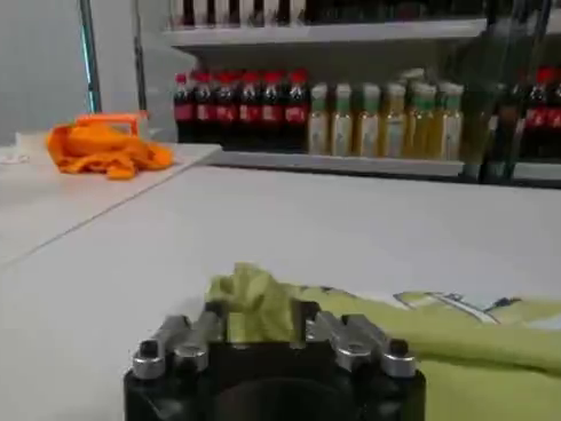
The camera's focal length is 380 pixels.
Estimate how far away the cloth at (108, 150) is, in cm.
72.7
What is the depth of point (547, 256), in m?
0.366
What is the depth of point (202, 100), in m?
1.185
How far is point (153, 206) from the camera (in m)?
0.508
